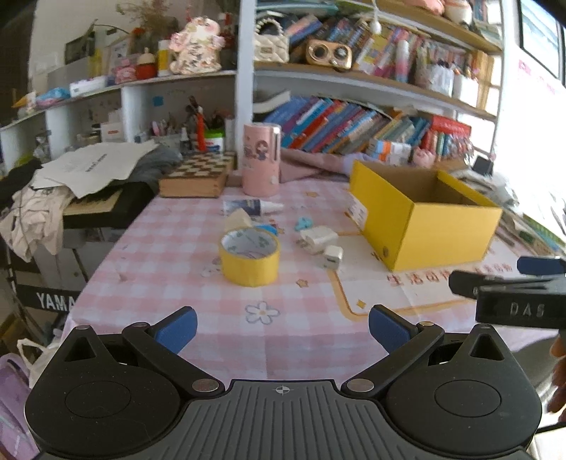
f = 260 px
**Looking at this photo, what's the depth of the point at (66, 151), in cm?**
Roughly 77.2 cm

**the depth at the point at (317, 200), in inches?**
Roughly 23.8 in

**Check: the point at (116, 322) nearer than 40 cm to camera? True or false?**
True

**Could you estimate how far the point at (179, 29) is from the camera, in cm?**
Roughly 64.0 cm

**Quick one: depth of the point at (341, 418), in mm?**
Roughly 48 mm

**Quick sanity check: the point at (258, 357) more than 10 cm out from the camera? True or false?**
True

